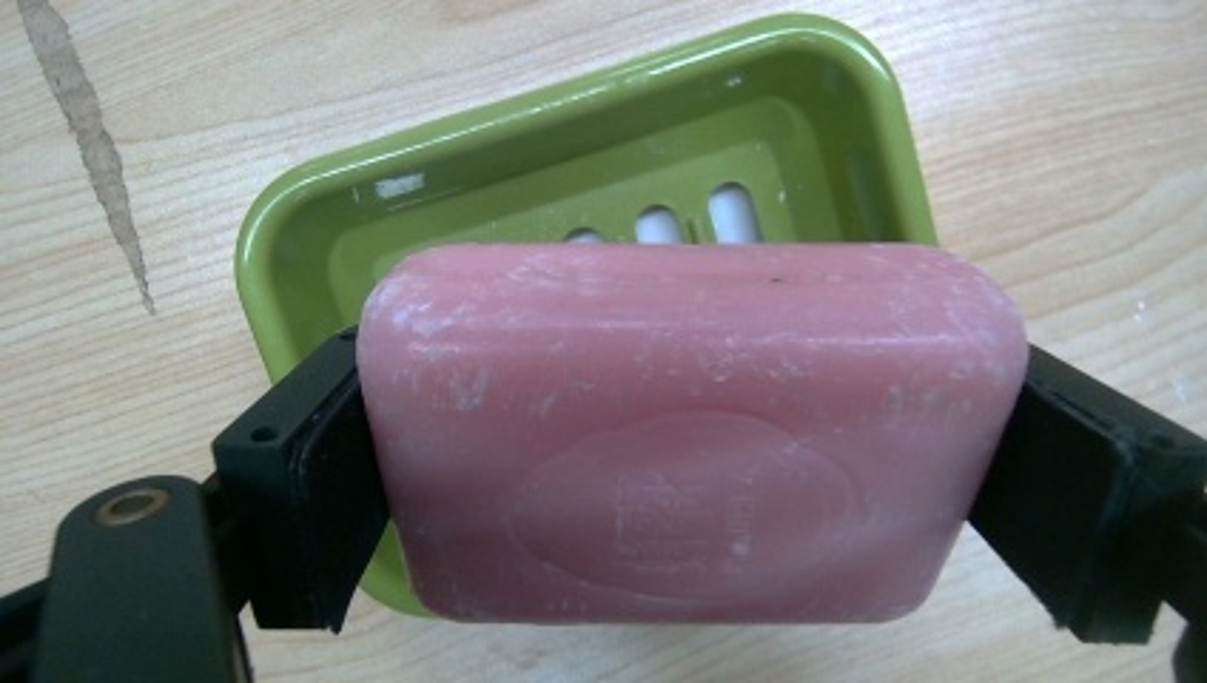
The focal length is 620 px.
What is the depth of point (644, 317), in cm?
6.7
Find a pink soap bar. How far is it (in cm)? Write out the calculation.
Location: (690, 422)
Opposite edges: (374, 433), (997, 433)
Span in the image = 997 − 374 = 623 px
True span ≈ 7.4 cm
Depth = focal length × true span / span in the image = 620 × 7.4 / 623 = 7.4 cm
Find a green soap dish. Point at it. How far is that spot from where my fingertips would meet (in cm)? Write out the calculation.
Where the fingertips would meet: at (659, 352), depth ≈ 11.2 cm
Green soap dish: at (761, 106), depth ≈ 13.2 cm
Ahead = object depth − fingertip depth = 13.2 − 11.2 = 2.0 cm
Right of the fingertips ≈ 2.4 cm
Down from the fingertips ≈ -5.2 cm
Straight-line distance = √(ahead² + right² + down²) = √(2.0² + 2.4² + (-5.2)²) = 6.1 cm
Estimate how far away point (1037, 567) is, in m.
0.074
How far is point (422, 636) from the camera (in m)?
0.160
